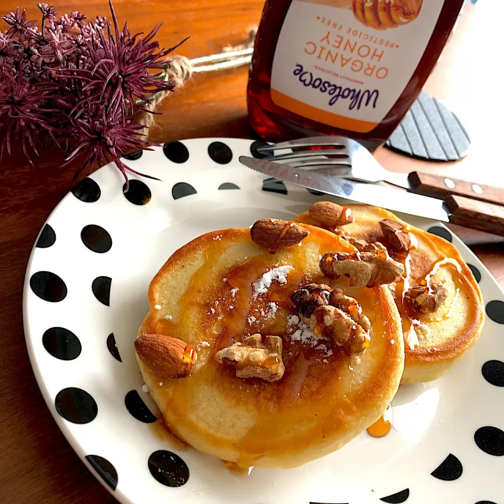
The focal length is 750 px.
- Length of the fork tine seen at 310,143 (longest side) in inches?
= 2
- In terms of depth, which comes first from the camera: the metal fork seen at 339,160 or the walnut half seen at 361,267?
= walnut half
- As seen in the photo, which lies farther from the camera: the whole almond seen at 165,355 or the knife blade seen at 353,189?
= knife blade
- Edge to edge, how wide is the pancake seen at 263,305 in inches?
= 4
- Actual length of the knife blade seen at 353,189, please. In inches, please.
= 4
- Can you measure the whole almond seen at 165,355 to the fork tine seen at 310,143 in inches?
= 6
